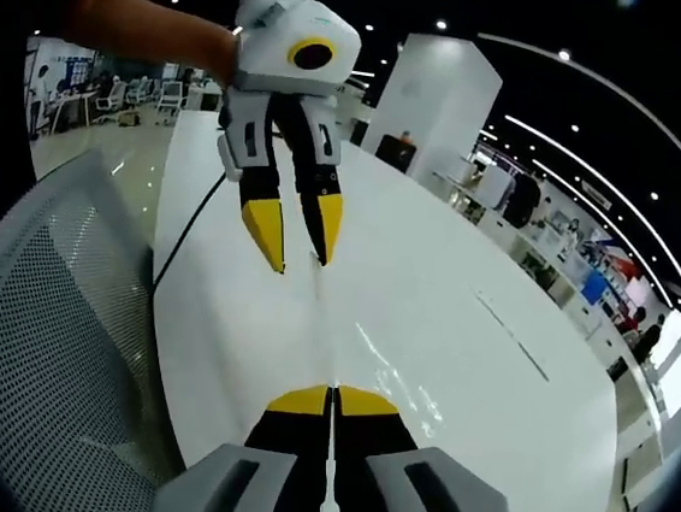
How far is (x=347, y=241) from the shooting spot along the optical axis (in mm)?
481

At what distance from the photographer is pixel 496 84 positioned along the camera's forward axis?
7.414 ft

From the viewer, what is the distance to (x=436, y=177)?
272.6 centimetres

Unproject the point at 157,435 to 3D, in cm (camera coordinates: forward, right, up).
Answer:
(12.5, -14.7, -14.4)

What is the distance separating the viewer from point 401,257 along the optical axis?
1.695 ft

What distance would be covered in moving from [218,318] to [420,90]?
3071 millimetres

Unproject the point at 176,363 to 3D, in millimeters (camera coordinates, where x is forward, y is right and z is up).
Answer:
(181, -148, -97)

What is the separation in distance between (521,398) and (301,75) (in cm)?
51.0

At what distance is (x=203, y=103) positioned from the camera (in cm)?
380.3

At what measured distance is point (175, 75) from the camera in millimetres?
3241

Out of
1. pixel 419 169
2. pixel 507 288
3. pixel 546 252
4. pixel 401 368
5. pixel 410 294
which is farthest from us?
pixel 419 169

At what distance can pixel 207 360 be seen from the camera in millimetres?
199

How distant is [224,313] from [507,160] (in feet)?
19.275

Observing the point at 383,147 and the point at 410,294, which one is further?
the point at 383,147

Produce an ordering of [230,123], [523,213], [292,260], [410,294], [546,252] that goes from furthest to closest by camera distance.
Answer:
[523,213] > [546,252] > [410,294] > [292,260] > [230,123]

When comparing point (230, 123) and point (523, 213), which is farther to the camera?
point (523, 213)

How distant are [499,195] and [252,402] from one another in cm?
254.6

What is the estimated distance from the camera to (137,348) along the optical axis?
6.88 inches

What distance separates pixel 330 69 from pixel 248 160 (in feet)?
0.275

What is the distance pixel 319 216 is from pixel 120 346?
0.211m

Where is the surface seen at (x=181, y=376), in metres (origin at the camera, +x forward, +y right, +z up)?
(0.174, -0.140, -0.106)

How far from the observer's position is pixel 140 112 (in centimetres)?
315.9

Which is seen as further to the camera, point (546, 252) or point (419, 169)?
point (419, 169)
